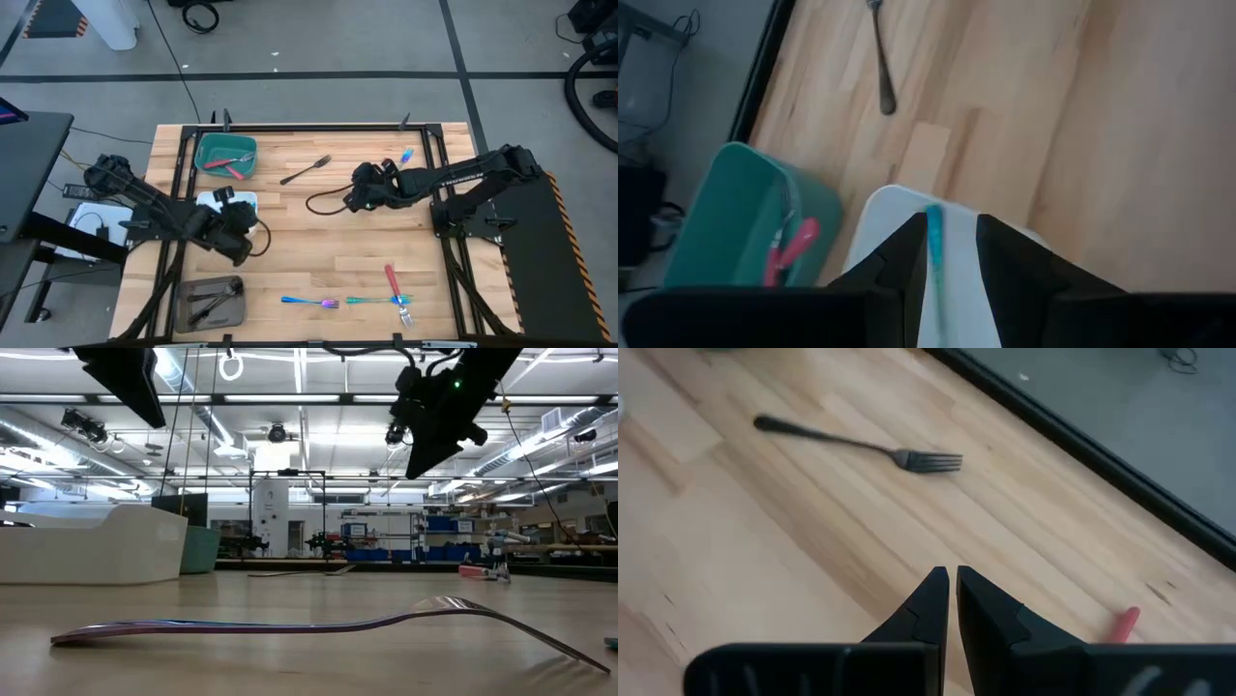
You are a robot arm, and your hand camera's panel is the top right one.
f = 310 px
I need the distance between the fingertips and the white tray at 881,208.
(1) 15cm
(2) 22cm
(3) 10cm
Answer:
(1)
